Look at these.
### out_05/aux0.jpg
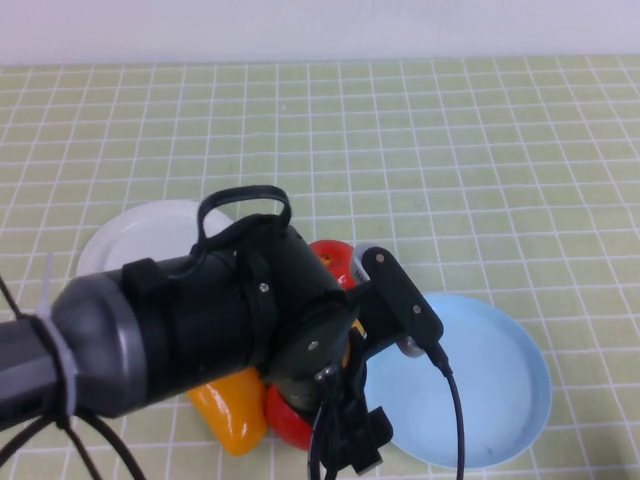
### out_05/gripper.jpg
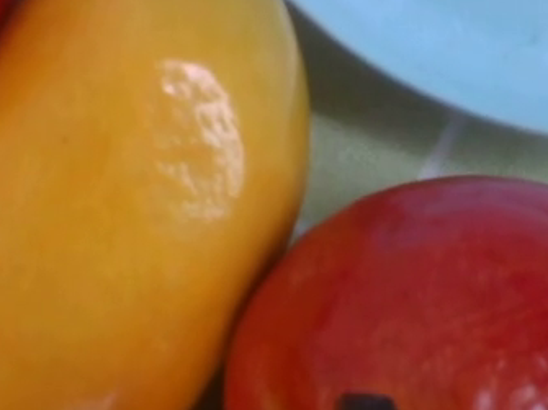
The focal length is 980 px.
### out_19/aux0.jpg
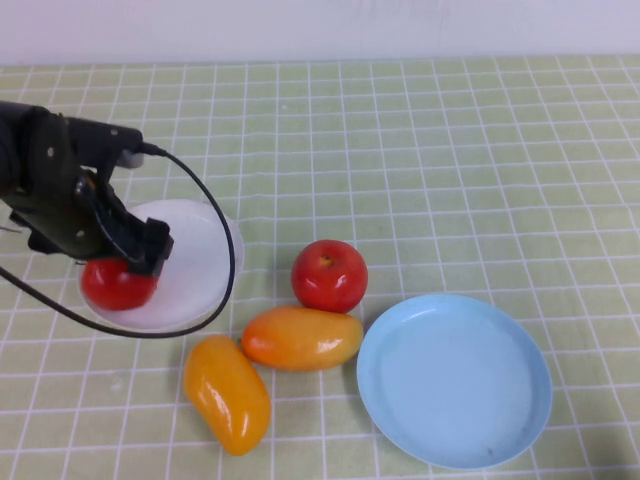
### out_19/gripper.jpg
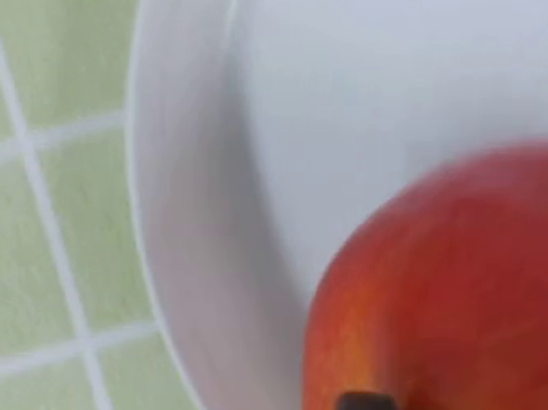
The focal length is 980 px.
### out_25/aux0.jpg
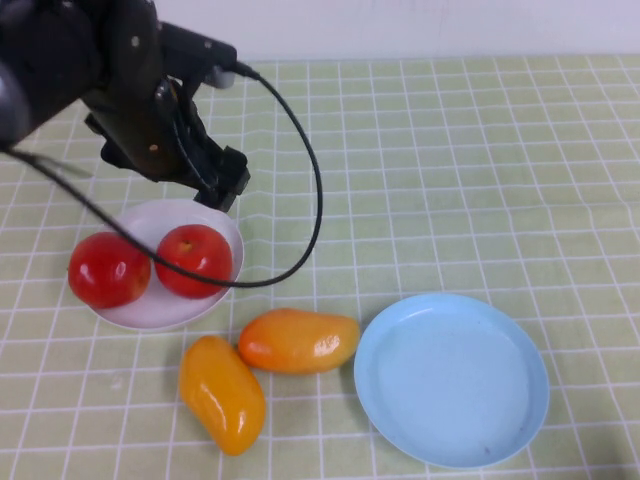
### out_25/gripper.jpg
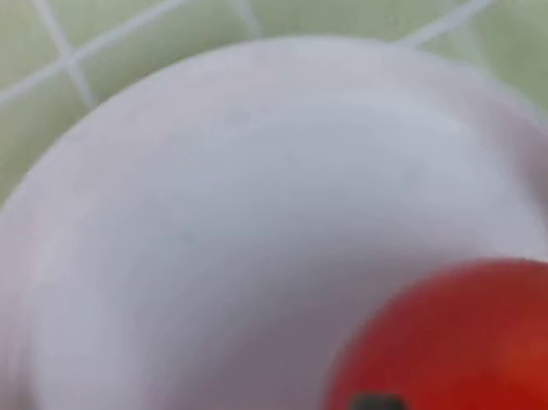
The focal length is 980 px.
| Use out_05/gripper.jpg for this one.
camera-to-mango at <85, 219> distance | 15.7 cm |
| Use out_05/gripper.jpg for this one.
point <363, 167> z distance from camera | 20.4 cm |
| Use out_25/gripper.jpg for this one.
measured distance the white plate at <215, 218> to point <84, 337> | 5.1 cm |
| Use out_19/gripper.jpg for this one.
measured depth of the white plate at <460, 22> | 19.2 cm |
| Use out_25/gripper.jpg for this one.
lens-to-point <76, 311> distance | 28.3 cm |
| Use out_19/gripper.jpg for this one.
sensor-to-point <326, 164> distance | 19.5 cm |
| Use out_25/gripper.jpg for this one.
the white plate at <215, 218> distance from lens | 27.8 cm |
